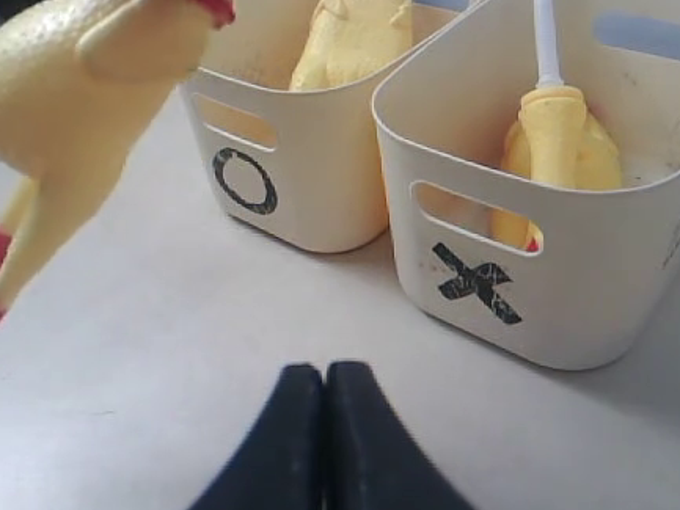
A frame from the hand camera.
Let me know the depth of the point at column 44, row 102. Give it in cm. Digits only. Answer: 29.7
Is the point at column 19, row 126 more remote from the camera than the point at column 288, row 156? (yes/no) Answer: No.
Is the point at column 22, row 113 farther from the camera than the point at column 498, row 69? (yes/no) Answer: No.
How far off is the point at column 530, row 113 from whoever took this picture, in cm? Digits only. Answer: 47.9
